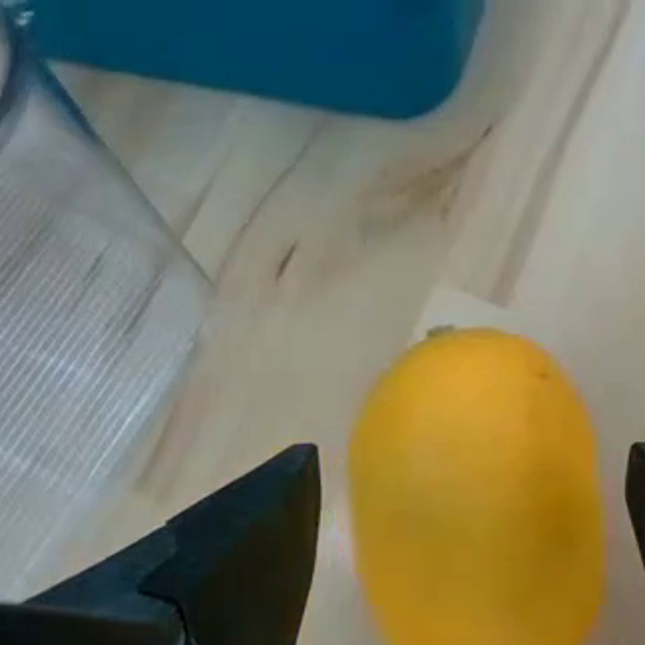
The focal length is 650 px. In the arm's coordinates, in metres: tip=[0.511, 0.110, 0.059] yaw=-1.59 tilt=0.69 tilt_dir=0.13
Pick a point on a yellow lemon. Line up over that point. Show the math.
Yellow lemon: pixel (476, 508)
Spot straight below the gripper: (475, 482)
Offset right in the image ≈ 0.000 m
Offset up in the image ≈ -0.004 m
Image right, in the arm's axes = (cos(yaw), sin(yaw)) = (cos(-1.59), sin(-1.59)) = (-0.019, -1.000)
Image up, in the arm's axes = (-sin(yaw), cos(yaw)) = (1.000, -0.019)
Move = offset right · image right + offset up · image up = 0.000 · (-0.019, -1.000) + (-0.004) · (1.000, -0.019) = (-0.004, 0.000) m
Goal = tip + move = (0.511, 0.110) + (-0.004, 0.000) = (0.507, 0.110) m
Distance to move = √((-0.004)² + 0.000²) = 0.004 m
Lined up before moving (within 0.02 m)? 0.004 < 0.02, so yes
